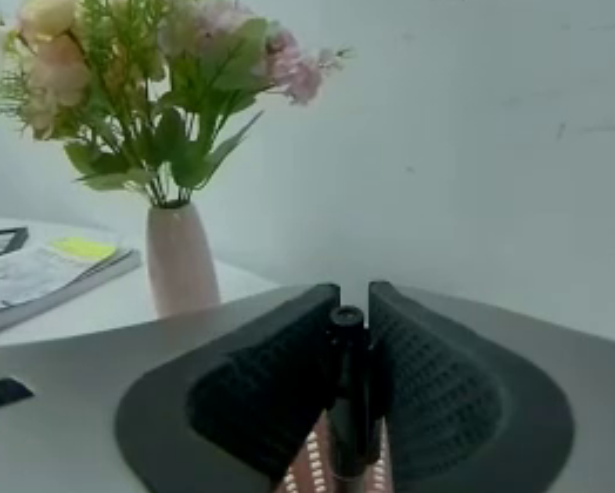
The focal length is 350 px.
Operator: What is the depth value of point [123, 196] (inches)? Return JSON.
Robot: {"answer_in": 23.8}
Operator: Which one is closer to the lens, point [127, 386] or point [465, 235], in this image? Return JSON.
Robot: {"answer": "point [127, 386]"}
Operator: What's the as-the-crow-flies distance from point [557, 153] to point [158, 34] (inches)? Return JSON.
Robot: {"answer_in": 14.4}
Operator: For this image, determine the depth of point [388, 1]. [inches] Return JSON.
Robot: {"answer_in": 12.0}
Operator: Checking: how far is point [557, 153] from my camera right now (inches)? Return JSON.
Robot: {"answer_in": 11.6}
Operator: Less than 6.5 in from the camera: is that where point [541, 287] is? Return JSON.
Robot: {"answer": false}
